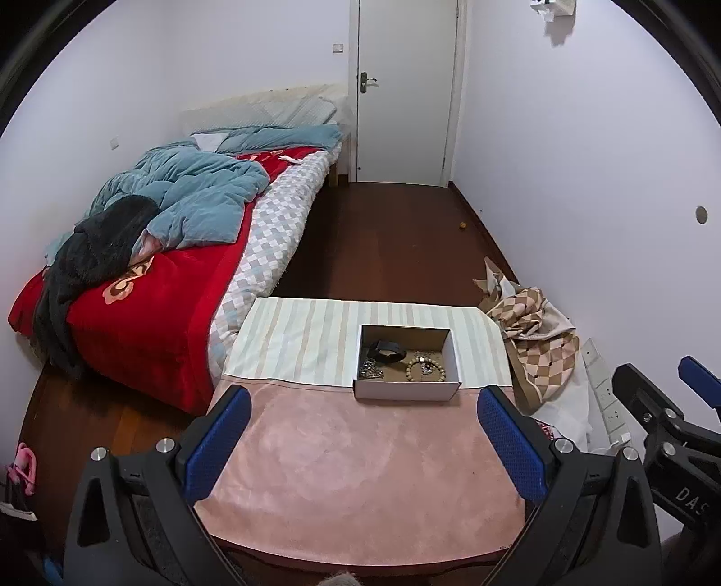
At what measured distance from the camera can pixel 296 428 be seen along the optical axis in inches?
16.77

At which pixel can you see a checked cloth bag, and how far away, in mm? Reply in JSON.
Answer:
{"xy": [536, 334], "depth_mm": 828}

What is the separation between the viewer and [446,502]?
13.25 inches

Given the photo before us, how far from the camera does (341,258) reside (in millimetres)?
1501

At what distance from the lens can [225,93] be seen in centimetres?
160.0

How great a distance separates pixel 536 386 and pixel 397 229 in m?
1.31

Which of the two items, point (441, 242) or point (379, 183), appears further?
point (379, 183)

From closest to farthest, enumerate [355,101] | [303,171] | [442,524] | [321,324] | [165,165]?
[442,524] → [321,324] → [165,165] → [303,171] → [355,101]

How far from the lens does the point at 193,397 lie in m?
0.57

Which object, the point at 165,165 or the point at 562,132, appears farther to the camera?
the point at 165,165

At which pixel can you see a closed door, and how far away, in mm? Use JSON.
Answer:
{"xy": [406, 90], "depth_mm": 1710}

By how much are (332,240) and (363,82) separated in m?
1.40

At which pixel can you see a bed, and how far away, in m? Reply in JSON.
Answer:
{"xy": [158, 253], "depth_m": 0.696}

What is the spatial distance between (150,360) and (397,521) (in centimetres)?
64.8

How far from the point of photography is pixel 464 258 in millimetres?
1555

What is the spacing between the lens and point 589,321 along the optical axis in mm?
745

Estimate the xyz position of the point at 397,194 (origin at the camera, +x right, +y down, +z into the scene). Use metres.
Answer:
(0.285, -0.922, 2.156)

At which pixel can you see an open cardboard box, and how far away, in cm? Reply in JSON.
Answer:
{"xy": [407, 390], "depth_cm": 43.9}

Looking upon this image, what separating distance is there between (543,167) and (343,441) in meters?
1.33

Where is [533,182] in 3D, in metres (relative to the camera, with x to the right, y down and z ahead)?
(0.827, -0.596, 1.055)

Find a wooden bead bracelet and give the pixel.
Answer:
(426,368)

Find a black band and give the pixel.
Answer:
(386, 350)

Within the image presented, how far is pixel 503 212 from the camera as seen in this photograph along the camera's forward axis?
1.42 meters
